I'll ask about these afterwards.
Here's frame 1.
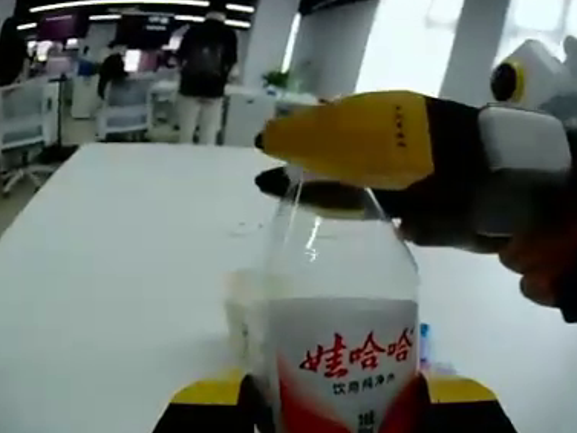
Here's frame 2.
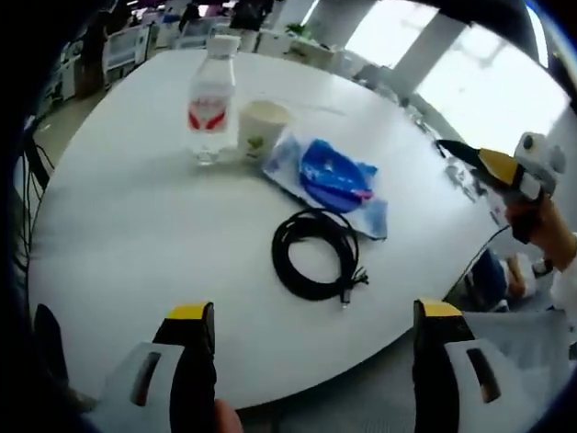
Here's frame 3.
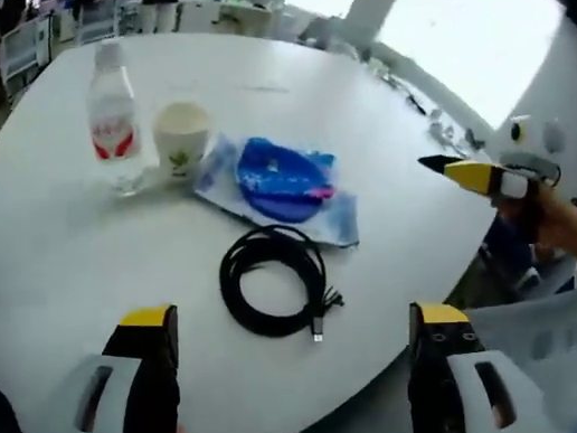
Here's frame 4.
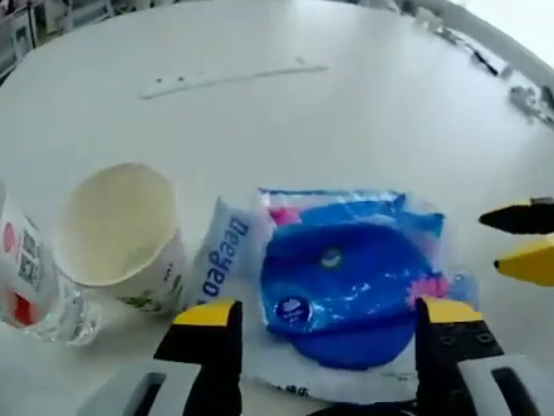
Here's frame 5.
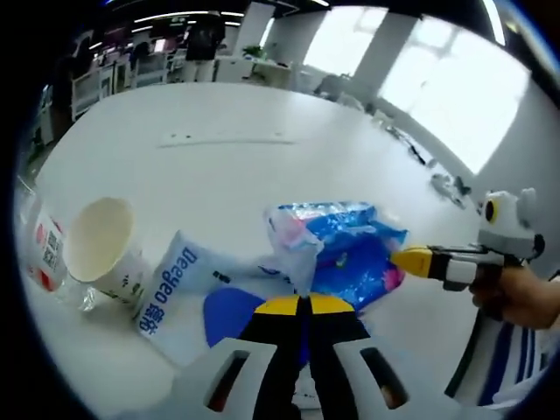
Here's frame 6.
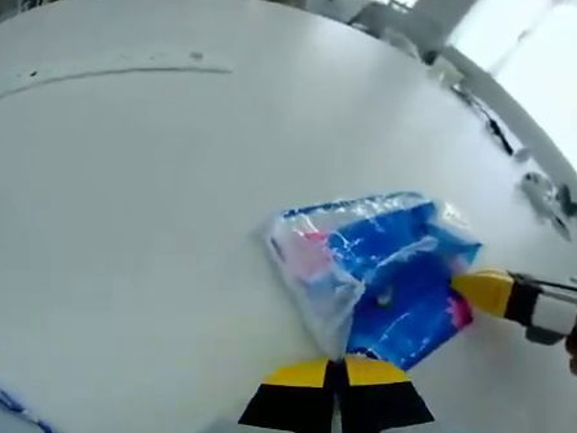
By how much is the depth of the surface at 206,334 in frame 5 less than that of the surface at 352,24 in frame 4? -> 0.50 m
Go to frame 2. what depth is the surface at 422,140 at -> ~0.81 m
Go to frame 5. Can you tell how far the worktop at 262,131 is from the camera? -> ~0.39 m
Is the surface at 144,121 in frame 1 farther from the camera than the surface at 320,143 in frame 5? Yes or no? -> Yes
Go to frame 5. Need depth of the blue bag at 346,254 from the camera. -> ~0.15 m
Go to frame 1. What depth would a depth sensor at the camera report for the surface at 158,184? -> ~0.73 m
